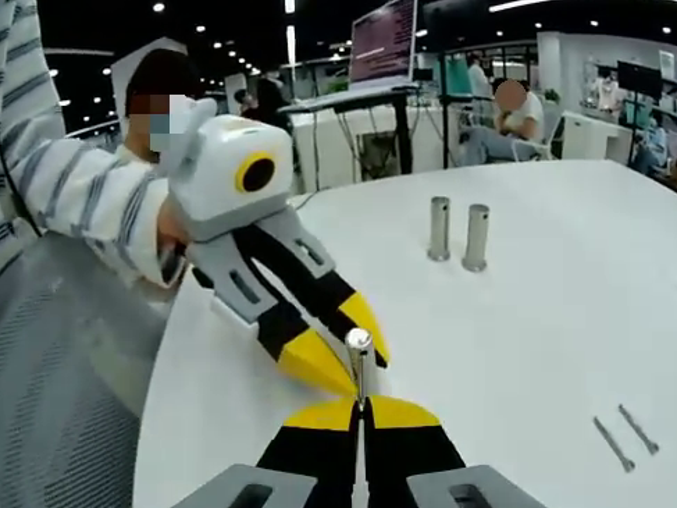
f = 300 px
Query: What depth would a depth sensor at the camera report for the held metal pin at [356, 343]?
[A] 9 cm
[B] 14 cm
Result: B
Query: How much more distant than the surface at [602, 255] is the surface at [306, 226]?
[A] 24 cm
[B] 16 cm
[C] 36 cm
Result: B
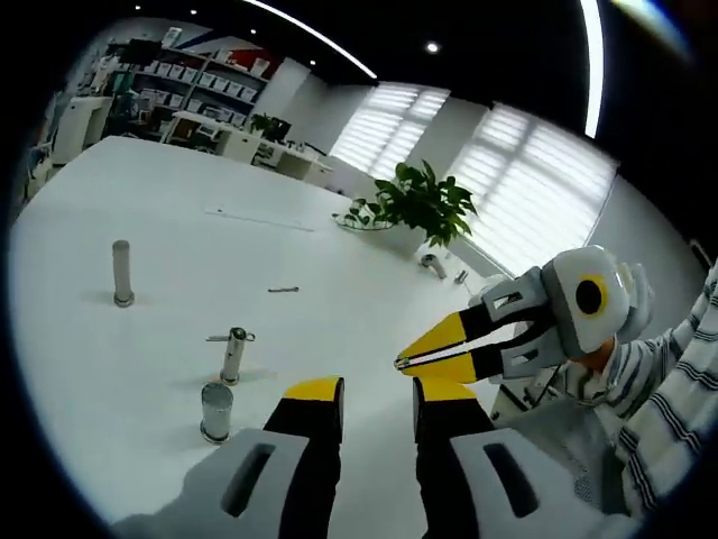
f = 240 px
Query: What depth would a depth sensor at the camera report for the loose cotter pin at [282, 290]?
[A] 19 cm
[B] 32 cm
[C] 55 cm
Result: B
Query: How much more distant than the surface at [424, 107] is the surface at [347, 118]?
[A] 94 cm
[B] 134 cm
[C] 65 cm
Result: A
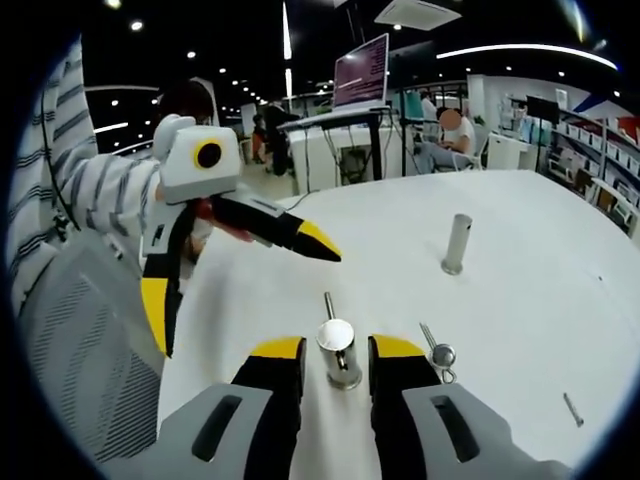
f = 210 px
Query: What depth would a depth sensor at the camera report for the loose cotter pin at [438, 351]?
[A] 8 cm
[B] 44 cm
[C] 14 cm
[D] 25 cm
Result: A
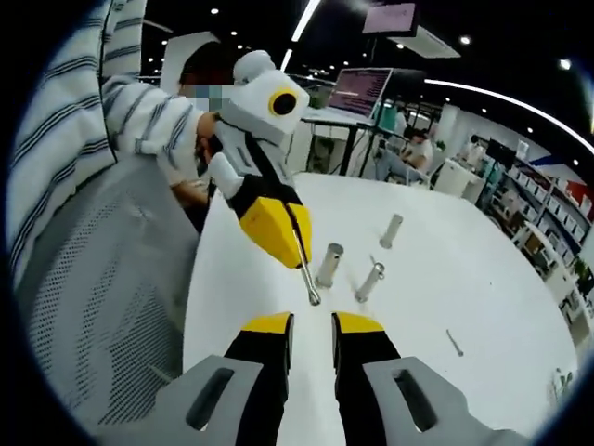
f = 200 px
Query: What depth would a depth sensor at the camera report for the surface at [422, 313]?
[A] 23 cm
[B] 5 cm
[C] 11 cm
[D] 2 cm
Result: A
